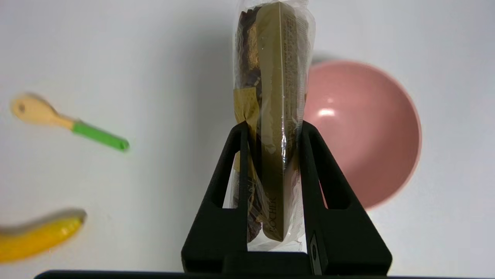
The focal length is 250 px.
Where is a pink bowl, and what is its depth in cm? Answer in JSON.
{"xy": [360, 109], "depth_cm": 29.6}
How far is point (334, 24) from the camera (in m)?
0.325
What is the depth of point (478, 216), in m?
0.298
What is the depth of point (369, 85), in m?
0.267
